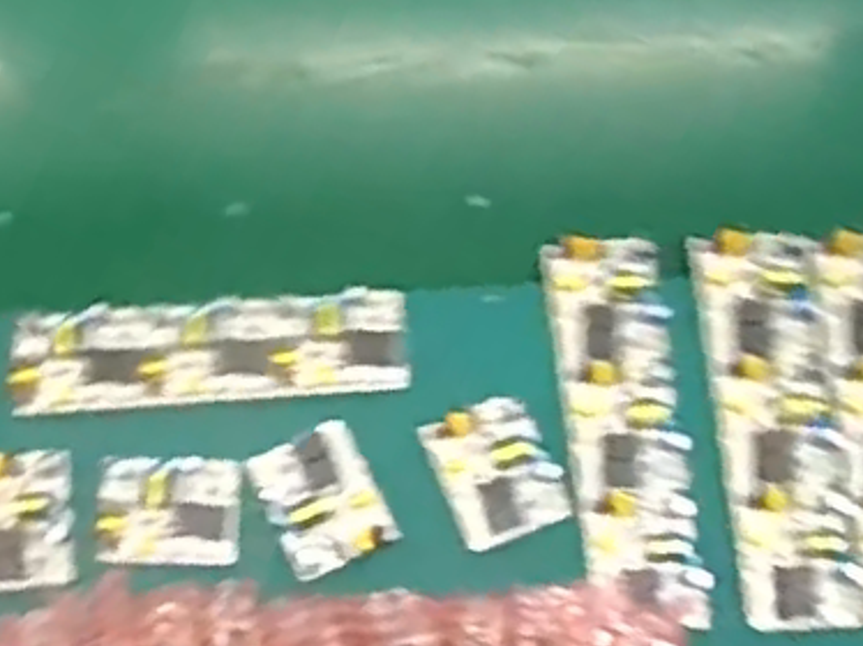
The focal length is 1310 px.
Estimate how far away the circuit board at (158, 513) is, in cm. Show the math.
Edges: (94, 514), (241, 514)
Actual size ≈ 8.9 cm
Apparent size = 241 - 94 = 147 px
Distance from the camera = focal length * actual size / apparent size = 1310 * 8.9 / 147 = 79.3 cm
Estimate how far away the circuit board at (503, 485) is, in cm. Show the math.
Edges: (470, 405), (527, 537)
Actual size ≈ 8.7 cm
Apparent size = sqrt((527 - 470)^2 + (537 - 405)^2) = 144 px
Distance from the camera = focal length * actual size / apparent size = 1310 * 8.7 / 144 = 79.1 cm
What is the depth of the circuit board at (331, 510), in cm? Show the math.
Edges: (292, 440), (353, 564)
Actual size ≈ 8.3 cm
Apparent size = sqrt((353 - 292)^2 + (564 - 440)^2) = 138 px
Distance from the camera = focal length * actual size / apparent size = 1310 * 8.3 / 138 = 78.8 cm
